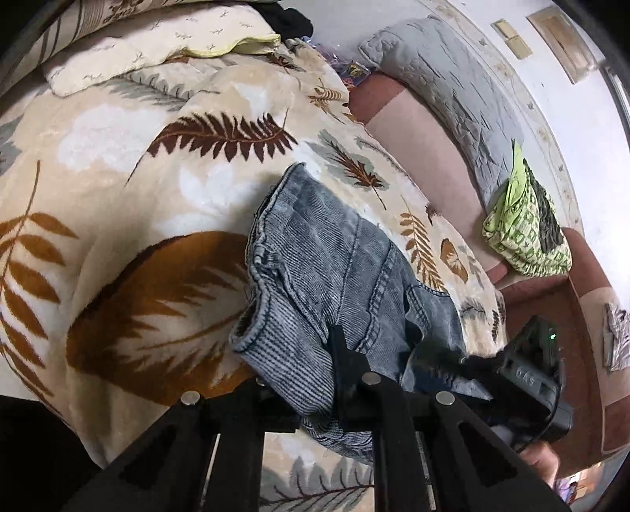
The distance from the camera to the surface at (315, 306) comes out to 13.4 centimetres.
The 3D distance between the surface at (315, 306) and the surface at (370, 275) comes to 5.6 centimetres.
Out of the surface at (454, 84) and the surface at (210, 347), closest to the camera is the surface at (210, 347).
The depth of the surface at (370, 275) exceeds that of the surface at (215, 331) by 4.7 centimetres.
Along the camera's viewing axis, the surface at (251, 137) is 21.1 centimetres out.
